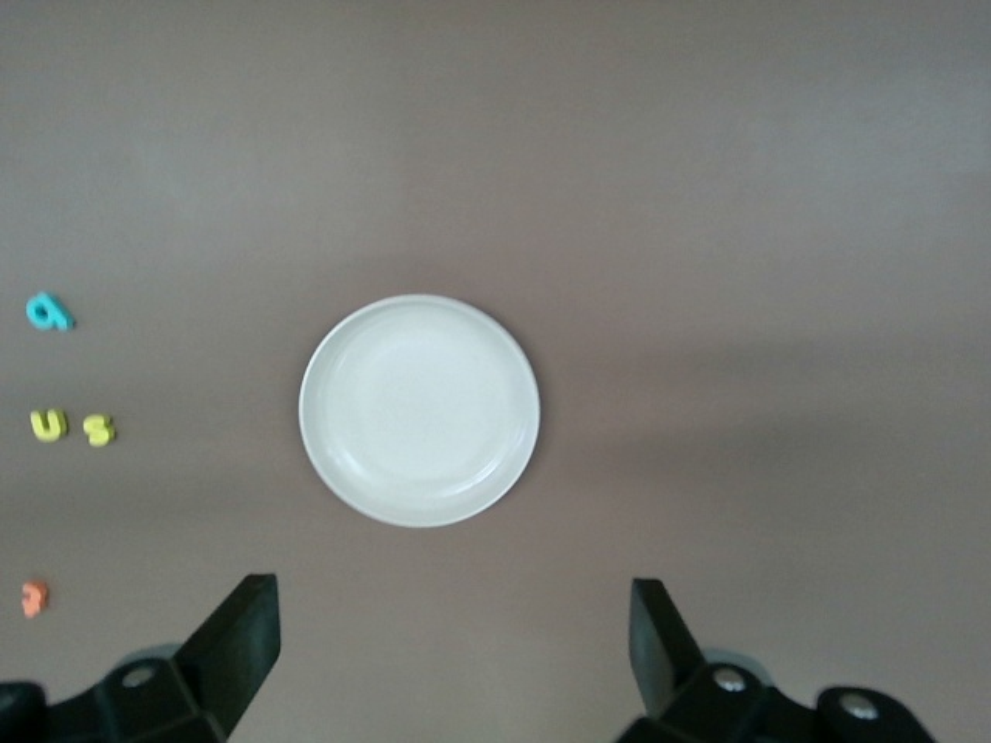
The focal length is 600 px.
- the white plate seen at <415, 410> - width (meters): 0.199
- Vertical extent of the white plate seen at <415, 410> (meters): 0.018
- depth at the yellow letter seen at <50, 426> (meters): 0.516
